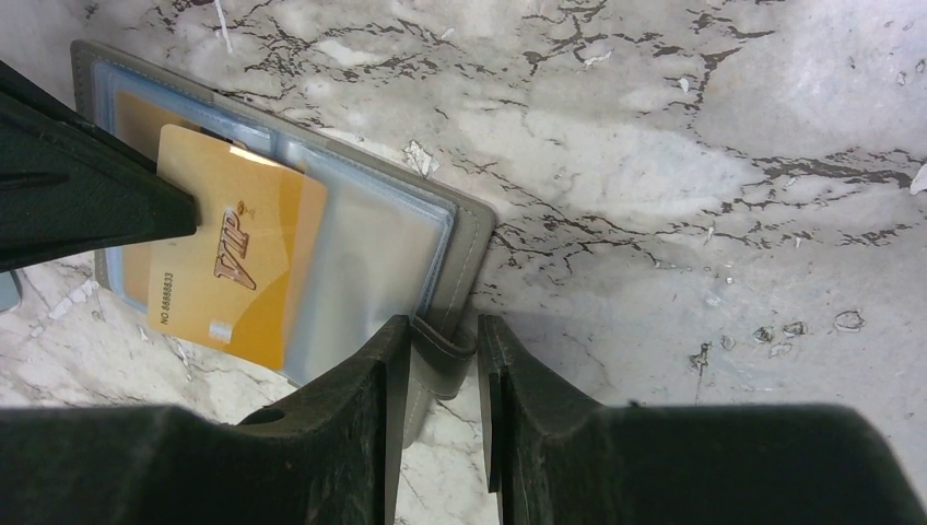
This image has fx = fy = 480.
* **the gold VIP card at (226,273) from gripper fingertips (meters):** 0.082
